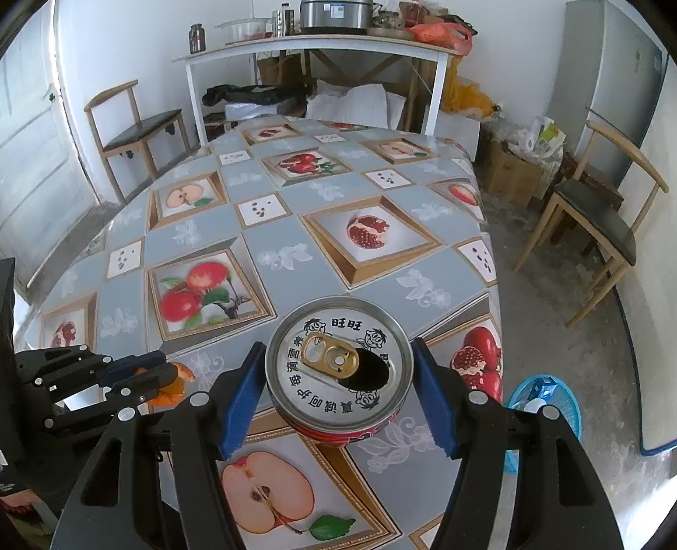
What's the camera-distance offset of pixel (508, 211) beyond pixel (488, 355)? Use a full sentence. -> The difference in camera distance, pixel (508, 211) minus pixel (488, 355), is 1024mm.
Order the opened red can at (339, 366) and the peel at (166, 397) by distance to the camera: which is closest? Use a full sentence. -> Comparing the opened red can at (339, 366) and the peel at (166, 397), the smaller distance from the camera belongs to the opened red can.
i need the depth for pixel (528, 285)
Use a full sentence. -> From the lens, pixel (528, 285) is about 903mm away.
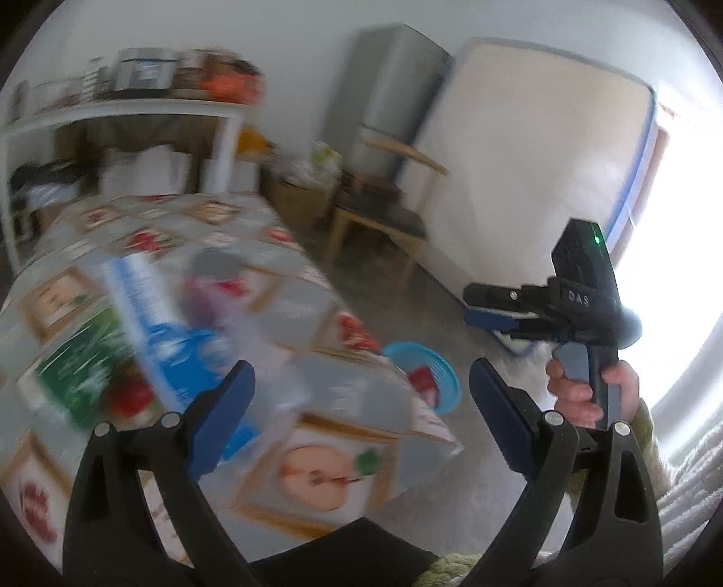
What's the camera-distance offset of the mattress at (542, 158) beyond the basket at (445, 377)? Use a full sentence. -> The difference in camera distance, the mattress at (542, 158) minus the basket at (445, 377), is 385mm.
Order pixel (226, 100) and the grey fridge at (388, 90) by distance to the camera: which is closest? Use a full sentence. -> Comparing pixel (226, 100) and the grey fridge at (388, 90), the smaller distance from the camera belongs to pixel (226, 100).
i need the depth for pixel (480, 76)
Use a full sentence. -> From the lens, pixel (480, 76) is about 1370mm away.
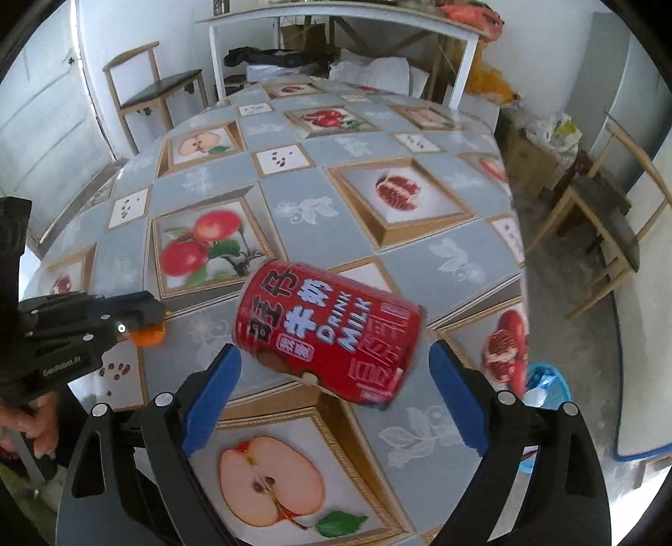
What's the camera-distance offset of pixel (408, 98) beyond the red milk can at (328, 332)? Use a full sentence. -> The difference in camera distance, pixel (408, 98) minus the red milk can at (328, 332), is 376mm.
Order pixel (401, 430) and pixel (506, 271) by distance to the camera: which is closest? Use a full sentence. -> Comparing pixel (401, 430) and pixel (506, 271), the smaller distance from the camera belongs to pixel (401, 430).
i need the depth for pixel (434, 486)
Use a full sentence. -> From the lens, pixel (434, 486) is about 116mm away.
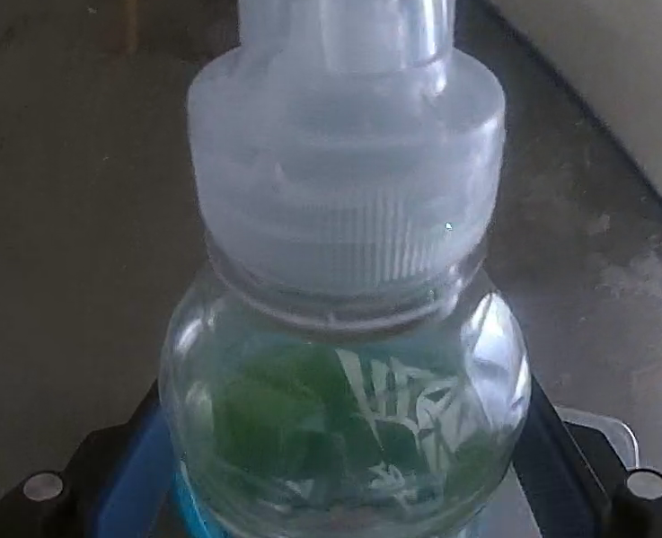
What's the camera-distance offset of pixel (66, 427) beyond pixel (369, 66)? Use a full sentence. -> The difference in camera distance, pixel (66, 427) minus pixel (369, 66), is 476mm.
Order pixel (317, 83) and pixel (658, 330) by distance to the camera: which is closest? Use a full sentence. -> Comparing pixel (317, 83) and pixel (658, 330), the smaller distance from the camera belongs to pixel (317, 83).
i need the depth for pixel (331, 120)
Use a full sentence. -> From the lens, pixel (331, 120) is about 70mm away.
